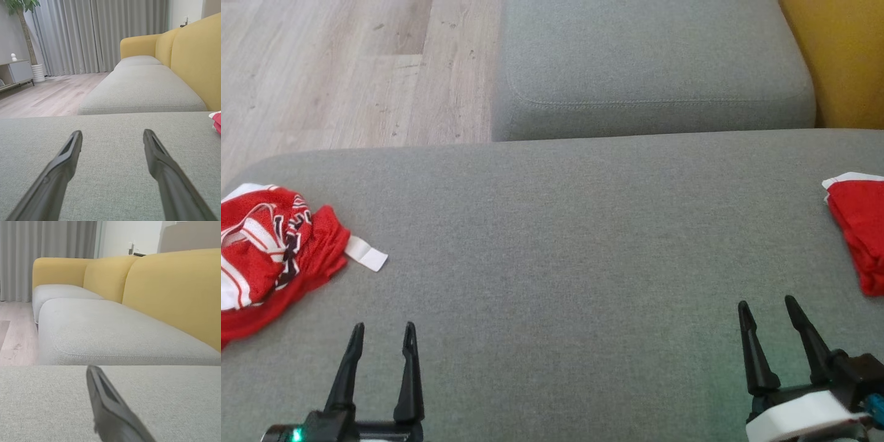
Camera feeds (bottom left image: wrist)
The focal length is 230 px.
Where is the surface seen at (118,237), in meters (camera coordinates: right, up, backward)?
(0.062, 1.056, -2.837)

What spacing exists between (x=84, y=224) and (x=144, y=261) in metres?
2.39

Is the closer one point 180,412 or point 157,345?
point 180,412

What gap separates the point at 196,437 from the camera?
0.30 m

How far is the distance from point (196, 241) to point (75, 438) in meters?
1.63

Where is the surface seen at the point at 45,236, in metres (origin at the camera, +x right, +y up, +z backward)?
(-0.955, 1.433, -3.470)

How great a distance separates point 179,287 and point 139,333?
1.548ft

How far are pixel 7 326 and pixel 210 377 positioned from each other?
1.90 metres

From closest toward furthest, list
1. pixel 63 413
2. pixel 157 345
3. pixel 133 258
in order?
1. pixel 63 413
2. pixel 157 345
3. pixel 133 258

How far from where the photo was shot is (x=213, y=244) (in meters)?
1.51

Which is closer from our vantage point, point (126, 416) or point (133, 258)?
point (126, 416)

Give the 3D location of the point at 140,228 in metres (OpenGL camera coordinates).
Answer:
(0.247, 0.920, -2.330)

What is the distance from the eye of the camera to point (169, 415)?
1.119 ft

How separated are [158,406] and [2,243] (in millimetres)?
3631

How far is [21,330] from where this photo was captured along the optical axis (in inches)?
77.10

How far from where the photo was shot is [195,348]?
82.5 centimetres

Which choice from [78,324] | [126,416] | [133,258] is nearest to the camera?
[126,416]

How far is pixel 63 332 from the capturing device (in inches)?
32.05

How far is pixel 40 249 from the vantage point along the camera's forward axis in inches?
136.98

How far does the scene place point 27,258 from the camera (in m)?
3.44

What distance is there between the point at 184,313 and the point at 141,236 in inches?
53.76

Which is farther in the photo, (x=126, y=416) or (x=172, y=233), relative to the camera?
(x=172, y=233)

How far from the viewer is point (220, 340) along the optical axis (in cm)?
95.0
